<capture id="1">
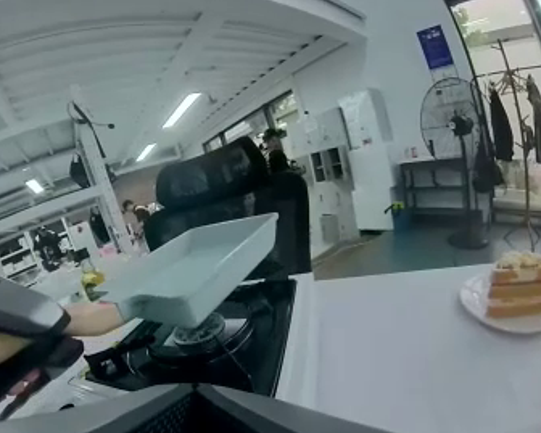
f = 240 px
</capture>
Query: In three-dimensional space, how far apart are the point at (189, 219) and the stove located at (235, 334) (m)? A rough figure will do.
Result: 0.6
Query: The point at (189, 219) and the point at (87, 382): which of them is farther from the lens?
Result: point at (189, 219)
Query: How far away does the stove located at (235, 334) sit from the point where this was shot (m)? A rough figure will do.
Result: 0.2
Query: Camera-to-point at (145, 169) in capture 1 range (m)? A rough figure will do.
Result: 4.1
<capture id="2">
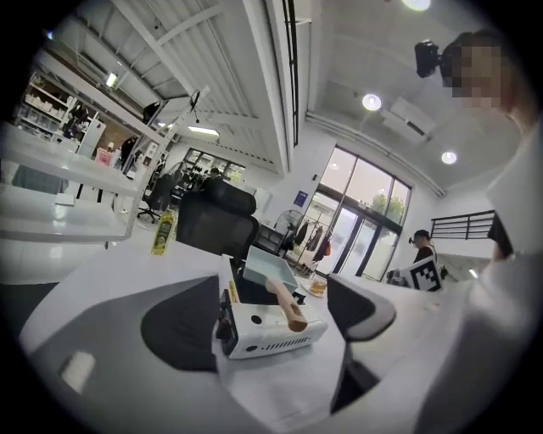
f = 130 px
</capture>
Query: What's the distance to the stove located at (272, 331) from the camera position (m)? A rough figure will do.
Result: 0.2
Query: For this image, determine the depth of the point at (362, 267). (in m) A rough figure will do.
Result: 3.5
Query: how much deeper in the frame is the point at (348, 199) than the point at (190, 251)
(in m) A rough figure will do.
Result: 3.3
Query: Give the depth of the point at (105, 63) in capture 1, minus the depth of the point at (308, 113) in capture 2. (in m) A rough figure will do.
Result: -1.5
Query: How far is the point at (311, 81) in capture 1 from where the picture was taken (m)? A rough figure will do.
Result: 3.7
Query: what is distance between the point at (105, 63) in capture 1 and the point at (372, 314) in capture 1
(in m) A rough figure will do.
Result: 3.1
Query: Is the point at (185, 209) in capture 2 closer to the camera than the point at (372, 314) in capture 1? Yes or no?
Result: No.
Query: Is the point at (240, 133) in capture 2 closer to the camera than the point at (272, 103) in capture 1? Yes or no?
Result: Yes.
